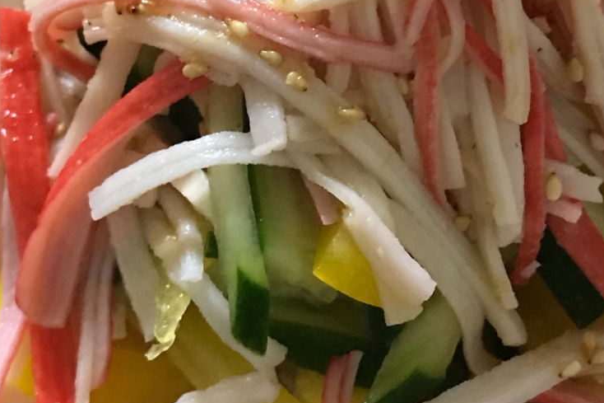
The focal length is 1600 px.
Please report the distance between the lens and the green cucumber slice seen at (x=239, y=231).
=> 10.3 inches.
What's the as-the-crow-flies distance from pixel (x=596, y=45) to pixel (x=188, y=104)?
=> 2.8 inches.
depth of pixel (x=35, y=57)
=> 11.3 inches.
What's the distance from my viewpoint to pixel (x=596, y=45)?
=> 10.6 inches.
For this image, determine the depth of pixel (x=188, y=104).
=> 11.1 inches.
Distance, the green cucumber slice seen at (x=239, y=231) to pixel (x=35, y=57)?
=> 2.1 inches.
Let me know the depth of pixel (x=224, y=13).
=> 10.5 inches.
